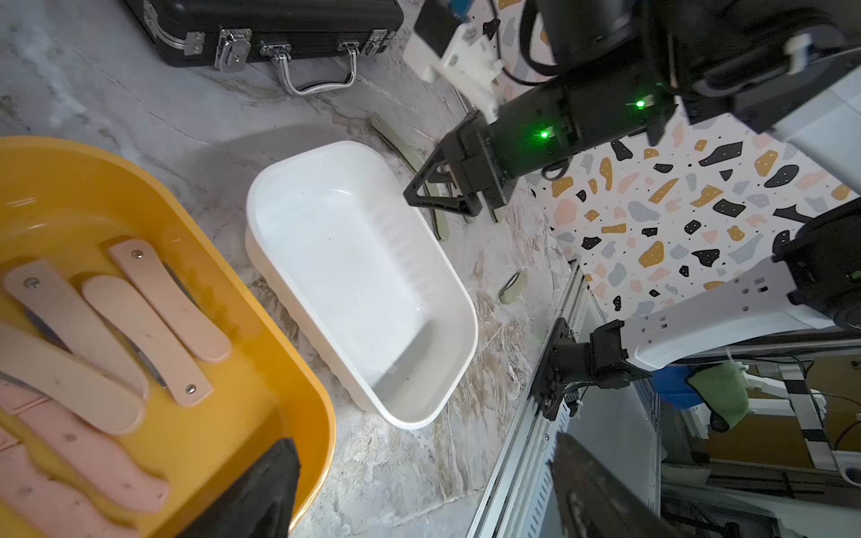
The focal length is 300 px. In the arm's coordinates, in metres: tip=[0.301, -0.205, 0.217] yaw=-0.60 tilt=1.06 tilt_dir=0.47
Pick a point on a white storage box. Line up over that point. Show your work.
White storage box: pixel (261, 196)
Spot straight below the gripper: (259, 429)
Offset right in the picture ~ -0.042 m
Offset up in the picture ~ 0.157 m
Picture right, in the arm's axes = (cos(yaw), sin(yaw)) = (cos(-0.60), sin(-0.60)) = (0.825, -0.565)
Picture up, in the arm's axes = (-sin(yaw), cos(yaw)) = (0.565, 0.825)
Move = offset right * picture right + offset up * picture up = -0.042 * (0.825, -0.565) + 0.157 * (0.565, 0.825) = (0.054, 0.153) m
New position = tip + move = (0.301, -0.205) + (0.054, 0.153) = (0.355, -0.052) m
Length of the move = sqrt(0.054**2 + 0.153**2) = 0.162 m
Already lined up (within 0.02 m)? 0.162 >= 0.02, so no
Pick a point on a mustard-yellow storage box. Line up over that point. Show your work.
Mustard-yellow storage box: pixel (321, 418)
Spot straight below the gripper: (259, 429)
Offset right in the picture ~ 0.027 m
Offset up in the picture ~ 0.007 m
Picture right, in the arm's axes = (cos(yaw), sin(yaw)) = (cos(-0.60), sin(-0.60)) = (0.825, -0.565)
Picture up, in the arm's axes = (-sin(yaw), cos(yaw)) = (0.565, 0.825)
Move = offset right * picture right + offset up * picture up = 0.027 * (0.825, -0.565) + 0.007 * (0.565, 0.825) = (0.026, -0.009) m
New position = tip + move = (0.301, -0.205) + (0.026, -0.009) = (0.327, -0.214) m
Length of the move = sqrt(0.026**2 + (-0.009)**2) = 0.028 m
Already lined up (within 0.02 m)? 0.028 >= 0.02, so no
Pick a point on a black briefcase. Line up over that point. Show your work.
Black briefcase: pixel (261, 23)
Spot straight below the gripper: (259, 429)
Offset right in the picture ~ -0.074 m
Offset up in the picture ~ 0.308 m
Picture right, in the arm's axes = (cos(yaw), sin(yaw)) = (cos(-0.60), sin(-0.60)) = (0.825, -0.565)
Picture up, in the arm's axes = (-sin(yaw), cos(yaw)) = (0.565, 0.825)
Move = offset right * picture right + offset up * picture up = -0.074 * (0.825, -0.565) + 0.308 * (0.565, 0.825) = (0.113, 0.296) m
New position = tip + move = (0.301, -0.205) + (0.113, 0.296) = (0.414, 0.091) m
Length of the move = sqrt(0.113**2 + 0.296**2) = 0.317 m
Already lined up (within 0.02 m)? 0.317 >= 0.02, so no
